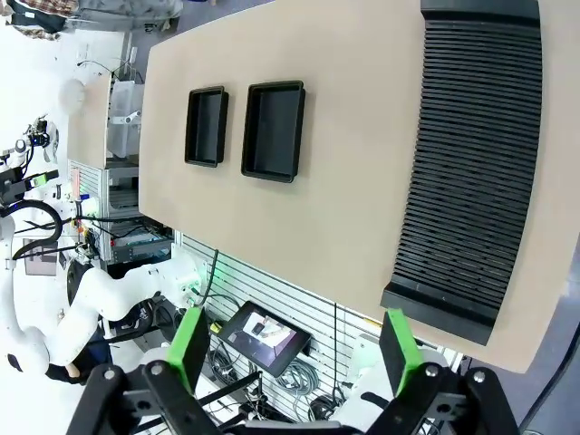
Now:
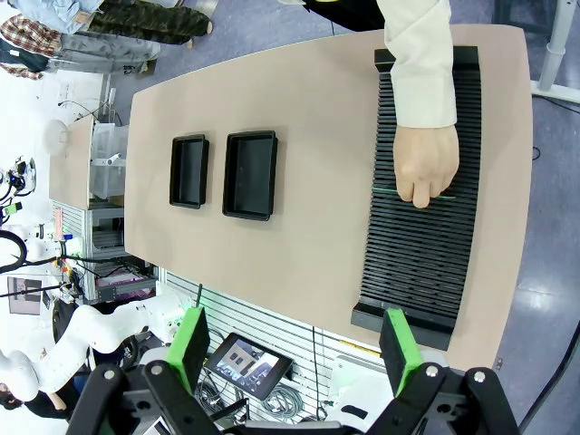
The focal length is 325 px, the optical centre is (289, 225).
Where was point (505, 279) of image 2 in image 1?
[556, 269]
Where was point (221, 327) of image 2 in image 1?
[237, 295]
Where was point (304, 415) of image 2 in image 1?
[319, 394]
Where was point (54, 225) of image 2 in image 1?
[72, 185]
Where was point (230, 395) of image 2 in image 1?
[243, 366]
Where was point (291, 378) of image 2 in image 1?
[308, 353]
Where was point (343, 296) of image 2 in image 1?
[374, 274]
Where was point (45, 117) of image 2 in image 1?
[63, 77]
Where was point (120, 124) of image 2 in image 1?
[141, 82]
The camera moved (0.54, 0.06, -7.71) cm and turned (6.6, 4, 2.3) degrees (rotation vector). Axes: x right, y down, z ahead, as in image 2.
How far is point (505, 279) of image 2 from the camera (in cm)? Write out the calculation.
Same point in image 1: (556, 269)
Lens distortion: too large to triangulate
Depth ≈ 43.3 cm
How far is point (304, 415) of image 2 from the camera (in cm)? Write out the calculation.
Same point in image 1: (319, 394)
Lens distortion: too large to triangulate
Depth ≈ 85.9 cm
